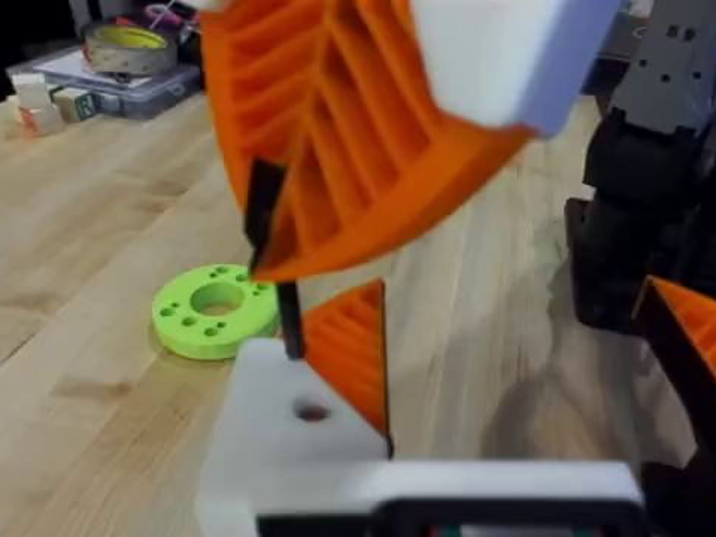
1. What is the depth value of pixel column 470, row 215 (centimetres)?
approx. 54.7 cm
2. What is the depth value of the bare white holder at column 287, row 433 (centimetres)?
approx. 10.3 cm
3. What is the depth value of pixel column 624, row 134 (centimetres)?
approx. 40.0 cm
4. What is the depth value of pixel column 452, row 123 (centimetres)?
approx. 9.8 cm
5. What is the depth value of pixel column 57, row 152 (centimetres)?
approx. 60.5 cm
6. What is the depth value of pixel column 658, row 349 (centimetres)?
approx. 15.0 cm
